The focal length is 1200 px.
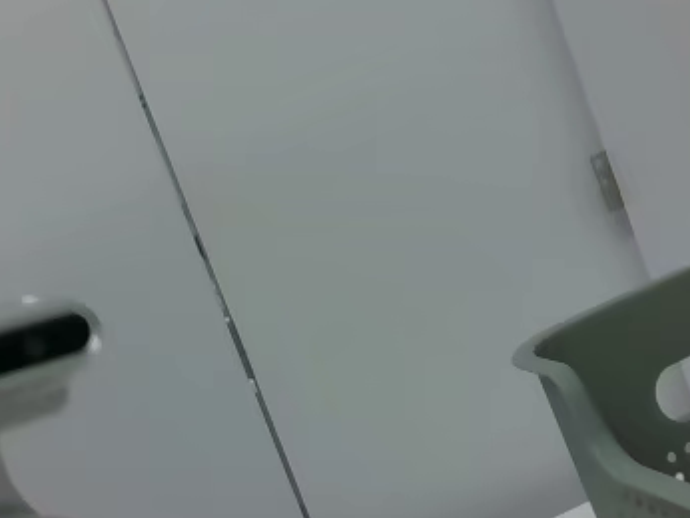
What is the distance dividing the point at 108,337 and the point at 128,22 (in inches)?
8.81

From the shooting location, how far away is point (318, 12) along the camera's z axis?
0.860 m

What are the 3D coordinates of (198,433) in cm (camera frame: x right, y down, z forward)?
(-10.6, 12.7, 87.3)

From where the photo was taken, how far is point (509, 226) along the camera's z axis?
2.916ft

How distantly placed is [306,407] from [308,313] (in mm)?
69

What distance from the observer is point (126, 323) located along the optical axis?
33.84 inches

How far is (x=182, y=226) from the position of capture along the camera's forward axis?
2.820ft

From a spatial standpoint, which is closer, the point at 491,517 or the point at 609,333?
the point at 609,333

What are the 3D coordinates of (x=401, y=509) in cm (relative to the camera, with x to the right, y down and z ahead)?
(4.2, 18.5, 89.7)

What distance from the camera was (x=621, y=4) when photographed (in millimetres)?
819

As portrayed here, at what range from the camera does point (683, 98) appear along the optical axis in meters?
0.795

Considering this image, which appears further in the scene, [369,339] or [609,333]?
[369,339]

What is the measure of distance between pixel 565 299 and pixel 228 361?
25.2 centimetres

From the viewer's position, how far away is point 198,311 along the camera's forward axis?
2.839ft

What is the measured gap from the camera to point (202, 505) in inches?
34.55

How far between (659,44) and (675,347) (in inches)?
11.99

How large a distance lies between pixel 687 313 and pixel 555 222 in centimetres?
33.7

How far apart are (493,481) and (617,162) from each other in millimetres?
251

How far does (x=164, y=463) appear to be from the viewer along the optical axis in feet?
2.859

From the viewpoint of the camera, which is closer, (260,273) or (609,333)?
(609,333)

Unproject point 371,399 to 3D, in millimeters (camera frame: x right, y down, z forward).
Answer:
(20, 103, 887)
